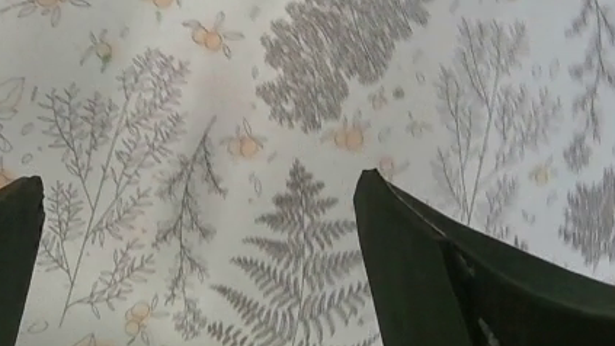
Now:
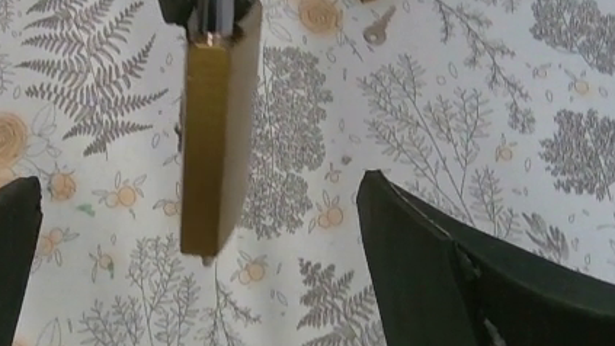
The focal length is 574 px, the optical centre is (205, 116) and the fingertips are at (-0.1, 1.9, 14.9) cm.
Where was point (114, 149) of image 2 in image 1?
out of view
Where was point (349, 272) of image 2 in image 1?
[333, 198]
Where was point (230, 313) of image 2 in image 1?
[201, 172]
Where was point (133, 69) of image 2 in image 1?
out of view
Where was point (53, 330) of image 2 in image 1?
[13, 88]
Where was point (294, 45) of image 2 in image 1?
out of view
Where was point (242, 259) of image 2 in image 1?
[242, 128]
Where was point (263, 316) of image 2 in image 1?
[231, 192]
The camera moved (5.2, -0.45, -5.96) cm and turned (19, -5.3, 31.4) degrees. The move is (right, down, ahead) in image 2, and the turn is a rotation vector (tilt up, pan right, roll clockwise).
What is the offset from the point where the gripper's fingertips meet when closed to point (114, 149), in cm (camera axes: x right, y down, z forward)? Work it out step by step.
Same point in image 1: out of view, so can't triangulate
Depth ≈ 38.1 cm
Right of the camera = (x − centre x) × depth / focal length = (114 − 205) × 38.1 / 574 = -6.0 cm
Down from the camera = (y − centre y) × depth / focal length = (149 − 116) × 38.1 / 574 = 2.2 cm
Offset = (right, down, depth) − fingertips = (-6.0, 2.2, 38.1) − (-0.1, 1.9, 14.9) = (-5.9, 0.3, 23.2) cm
Between the fingers? no
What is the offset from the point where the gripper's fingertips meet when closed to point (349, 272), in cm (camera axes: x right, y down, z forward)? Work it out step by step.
Same point in image 1: (333, 198)
Lens distortion: small
With the camera's turn undone = (333, 198) rotated by (-19, 5.3, -31.4) degrees = (483, 297)
Disparity in x = 483 − 349 = 134 px
Pixels from centre = 483 − 205 = 278 px
Depth = (focal length × move right − pixels from centre × move ahead) / disparity = (574 × 5.2 − 278 × (-5.96)) / 134 = (2984.8 − (-1656.88)) / 134 = 4641.68 / 134 = 34.6 cm
Right of the camera = (x − centre x) × depth / focal length = (349 − 205) × 34.6 / 574 = 8.7 cm
Down from the camera = (y − centre y) × depth / focal length = (272 − 116) × 34.6 / 574 = 9.4 cm
Offset = (right, down, depth) − fingertips = (8.7, 9.4, 34.6) − (-0.1, 1.9, 14.9) = (8.8, 7.5, 19.7) cm
Between the fingers? no
